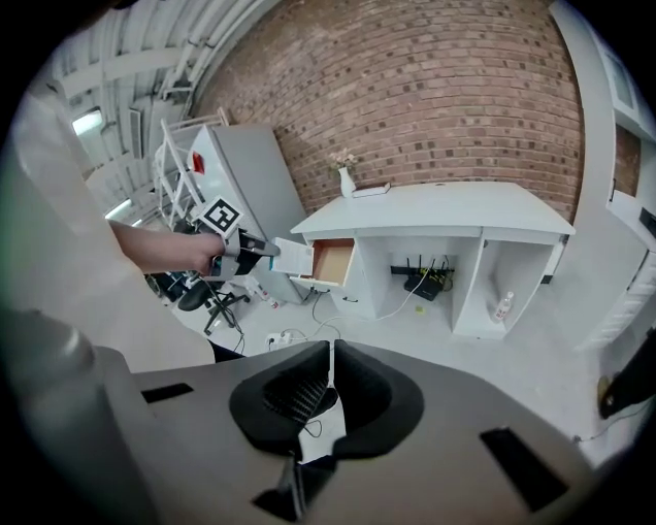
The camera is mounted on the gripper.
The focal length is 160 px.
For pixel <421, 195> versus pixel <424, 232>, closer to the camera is pixel <424, 232>.
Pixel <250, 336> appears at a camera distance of 1363 millimeters.
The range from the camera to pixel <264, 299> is 1744 millimeters.
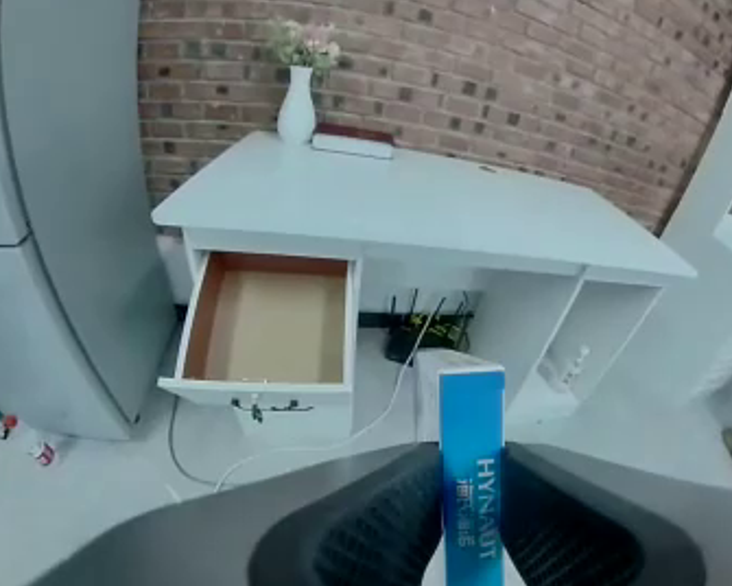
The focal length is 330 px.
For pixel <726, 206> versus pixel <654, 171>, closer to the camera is pixel <726, 206>.
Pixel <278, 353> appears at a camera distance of 736 millimeters.
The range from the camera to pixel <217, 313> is 766 millimeters.
